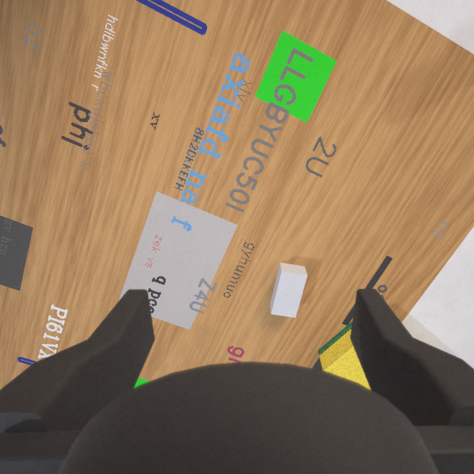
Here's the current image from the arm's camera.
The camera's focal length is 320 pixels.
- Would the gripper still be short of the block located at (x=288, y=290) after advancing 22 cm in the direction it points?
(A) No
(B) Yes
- (A) No
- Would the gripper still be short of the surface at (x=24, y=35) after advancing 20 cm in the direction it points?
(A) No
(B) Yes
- (A) No
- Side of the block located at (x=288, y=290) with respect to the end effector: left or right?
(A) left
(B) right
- (B) right
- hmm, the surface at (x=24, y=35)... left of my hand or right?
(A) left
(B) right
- (A) left
